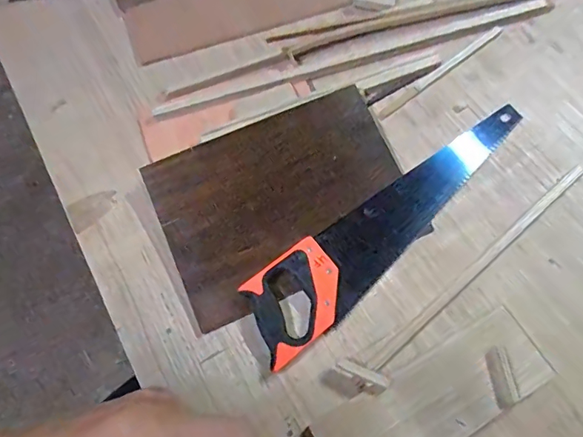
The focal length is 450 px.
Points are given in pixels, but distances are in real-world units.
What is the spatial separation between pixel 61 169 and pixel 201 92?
0.258 metres

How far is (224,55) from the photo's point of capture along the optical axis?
2.501ft

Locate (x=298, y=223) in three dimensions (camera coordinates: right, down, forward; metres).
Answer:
(0.010, 0.007, 0.624)

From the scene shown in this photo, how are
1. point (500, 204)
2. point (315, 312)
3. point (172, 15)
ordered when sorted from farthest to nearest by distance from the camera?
point (172, 15)
point (500, 204)
point (315, 312)

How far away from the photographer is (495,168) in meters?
0.671

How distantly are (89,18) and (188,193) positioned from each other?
1.401ft

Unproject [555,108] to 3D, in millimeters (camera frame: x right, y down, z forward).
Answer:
(419, -174, 712)

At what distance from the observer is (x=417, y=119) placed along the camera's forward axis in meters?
0.715

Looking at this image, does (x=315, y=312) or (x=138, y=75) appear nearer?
(x=315, y=312)

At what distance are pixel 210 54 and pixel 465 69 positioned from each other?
42.9 centimetres

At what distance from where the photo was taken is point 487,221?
25.10 inches

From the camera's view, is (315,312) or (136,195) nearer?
(315,312)

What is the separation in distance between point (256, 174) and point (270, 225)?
0.264 feet

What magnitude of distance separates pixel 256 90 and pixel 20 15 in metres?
0.465

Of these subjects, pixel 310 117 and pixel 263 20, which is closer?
pixel 310 117

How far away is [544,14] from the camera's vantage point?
790 mm

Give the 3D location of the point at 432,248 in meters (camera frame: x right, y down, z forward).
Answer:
(0.197, 0.042, 0.624)

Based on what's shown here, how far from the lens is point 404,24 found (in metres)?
0.779

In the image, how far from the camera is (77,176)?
736mm

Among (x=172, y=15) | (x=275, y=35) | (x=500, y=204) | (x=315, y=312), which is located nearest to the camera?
(x=315, y=312)

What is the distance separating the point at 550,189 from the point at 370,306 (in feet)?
1.033

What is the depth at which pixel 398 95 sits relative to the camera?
0.732m

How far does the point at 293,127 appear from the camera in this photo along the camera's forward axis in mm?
668
